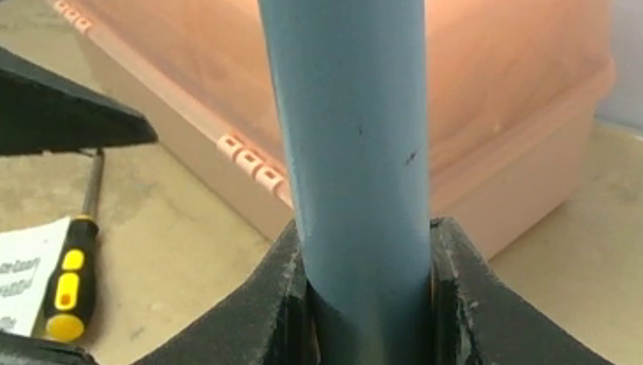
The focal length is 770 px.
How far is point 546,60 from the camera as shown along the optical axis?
1.324 feet

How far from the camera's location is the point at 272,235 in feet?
1.67

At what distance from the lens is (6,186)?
61.5 cm

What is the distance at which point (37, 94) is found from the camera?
0.21 m

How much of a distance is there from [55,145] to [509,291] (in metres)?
0.16

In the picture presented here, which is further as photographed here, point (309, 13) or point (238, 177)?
point (238, 177)

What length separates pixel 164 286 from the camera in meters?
0.52

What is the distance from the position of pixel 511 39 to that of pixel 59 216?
0.37 meters

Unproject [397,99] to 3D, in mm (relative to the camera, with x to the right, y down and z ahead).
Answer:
(9, -10, 88)

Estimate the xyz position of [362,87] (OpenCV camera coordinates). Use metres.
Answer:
(0.005, -0.011, 0.085)

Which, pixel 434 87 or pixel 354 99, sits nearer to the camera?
pixel 354 99

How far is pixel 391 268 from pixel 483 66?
28.3cm

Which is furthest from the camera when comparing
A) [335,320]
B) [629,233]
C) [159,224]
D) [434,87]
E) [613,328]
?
[159,224]

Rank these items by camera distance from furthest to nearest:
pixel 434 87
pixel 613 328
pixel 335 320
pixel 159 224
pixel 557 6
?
pixel 159 224 → pixel 613 328 → pixel 557 6 → pixel 434 87 → pixel 335 320

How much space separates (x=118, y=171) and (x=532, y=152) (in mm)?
331

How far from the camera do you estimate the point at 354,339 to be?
108mm

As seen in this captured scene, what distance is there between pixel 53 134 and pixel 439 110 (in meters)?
0.19

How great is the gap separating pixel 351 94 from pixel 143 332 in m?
0.43

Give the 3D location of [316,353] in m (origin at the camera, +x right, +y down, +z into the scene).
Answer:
(-0.001, 0.025, 0.115)

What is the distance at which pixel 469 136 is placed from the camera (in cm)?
38.5

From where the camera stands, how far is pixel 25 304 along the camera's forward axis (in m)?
0.52

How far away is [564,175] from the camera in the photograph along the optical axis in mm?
493

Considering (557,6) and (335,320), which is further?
(557,6)
